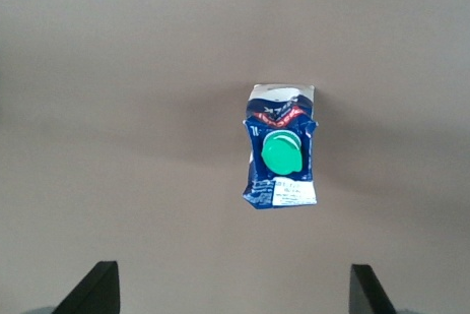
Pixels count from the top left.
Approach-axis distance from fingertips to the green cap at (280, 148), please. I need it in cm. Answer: 14.9 centimeters
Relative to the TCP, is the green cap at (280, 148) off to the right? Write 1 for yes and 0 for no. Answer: 1
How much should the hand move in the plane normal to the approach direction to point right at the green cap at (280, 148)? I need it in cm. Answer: right 2.5 centimeters and up 2.8 centimeters
